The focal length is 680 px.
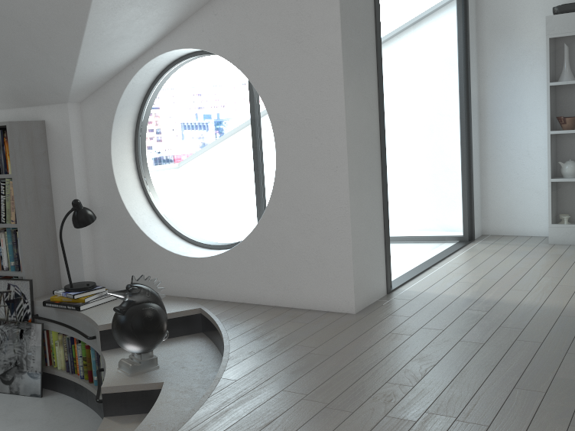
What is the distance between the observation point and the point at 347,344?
12.1 feet

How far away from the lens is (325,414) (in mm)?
2801

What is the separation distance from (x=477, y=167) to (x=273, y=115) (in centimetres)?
301

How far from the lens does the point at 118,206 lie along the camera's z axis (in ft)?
16.9

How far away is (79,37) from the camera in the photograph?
4195 millimetres

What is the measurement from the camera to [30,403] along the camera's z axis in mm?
4879

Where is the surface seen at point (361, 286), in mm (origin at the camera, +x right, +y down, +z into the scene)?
(468, 449, 4331)

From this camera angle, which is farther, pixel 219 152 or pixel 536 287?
pixel 219 152

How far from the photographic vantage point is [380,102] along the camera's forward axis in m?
4.53

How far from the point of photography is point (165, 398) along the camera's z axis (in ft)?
11.5

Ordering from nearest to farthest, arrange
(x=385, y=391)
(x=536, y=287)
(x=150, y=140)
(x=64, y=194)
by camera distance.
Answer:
(x=385, y=391)
(x=536, y=287)
(x=64, y=194)
(x=150, y=140)

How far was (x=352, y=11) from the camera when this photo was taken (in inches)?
164

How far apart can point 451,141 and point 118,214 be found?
24.2 meters

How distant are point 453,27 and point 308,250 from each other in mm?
25046

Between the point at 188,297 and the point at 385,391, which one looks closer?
the point at 385,391

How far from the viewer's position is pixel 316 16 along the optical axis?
410cm

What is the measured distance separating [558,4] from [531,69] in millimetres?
608

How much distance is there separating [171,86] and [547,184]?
2976cm

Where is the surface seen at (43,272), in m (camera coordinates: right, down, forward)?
(-1.91, 0.45, 5.25)

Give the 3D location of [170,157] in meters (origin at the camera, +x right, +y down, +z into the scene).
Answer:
(-6.03, -3.00, 34.57)

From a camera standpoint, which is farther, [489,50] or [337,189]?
[489,50]

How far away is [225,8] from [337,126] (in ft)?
3.68

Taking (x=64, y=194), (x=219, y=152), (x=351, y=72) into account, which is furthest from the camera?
(x=219, y=152)
